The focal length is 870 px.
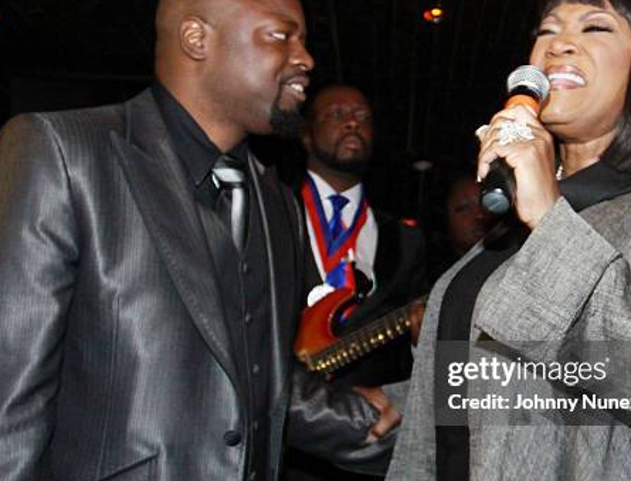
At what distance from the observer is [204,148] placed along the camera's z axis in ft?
6.87

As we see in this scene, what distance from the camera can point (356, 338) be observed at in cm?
368

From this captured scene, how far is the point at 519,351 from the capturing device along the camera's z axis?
1.42 metres

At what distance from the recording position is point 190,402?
1.76 m

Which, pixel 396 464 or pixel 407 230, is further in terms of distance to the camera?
pixel 407 230

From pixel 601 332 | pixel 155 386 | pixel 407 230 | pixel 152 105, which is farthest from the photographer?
pixel 407 230

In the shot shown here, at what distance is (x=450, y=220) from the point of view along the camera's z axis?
5.22m

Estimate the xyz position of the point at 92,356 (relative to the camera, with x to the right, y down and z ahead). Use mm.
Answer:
(-445, 233, 1749)

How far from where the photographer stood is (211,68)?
7.12 ft

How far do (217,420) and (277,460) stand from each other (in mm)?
287

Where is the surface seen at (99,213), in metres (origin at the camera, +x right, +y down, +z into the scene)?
(-0.43, -0.05, 1.77)

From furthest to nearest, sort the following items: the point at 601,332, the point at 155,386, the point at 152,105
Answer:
the point at 152,105
the point at 155,386
the point at 601,332

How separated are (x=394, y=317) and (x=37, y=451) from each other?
2.18 meters

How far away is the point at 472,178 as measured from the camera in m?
5.17

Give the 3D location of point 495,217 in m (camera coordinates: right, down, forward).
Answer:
(0.45, -0.06, 2.16)

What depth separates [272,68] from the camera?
7.19 ft

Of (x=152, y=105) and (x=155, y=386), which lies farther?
(x=152, y=105)

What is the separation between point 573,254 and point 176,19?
1.29 metres

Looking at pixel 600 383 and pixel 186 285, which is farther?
pixel 186 285

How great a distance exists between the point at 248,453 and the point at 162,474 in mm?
208

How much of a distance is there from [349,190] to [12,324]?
9.39 ft

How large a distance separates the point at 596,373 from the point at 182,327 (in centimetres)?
83

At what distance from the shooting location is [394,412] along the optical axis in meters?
2.40
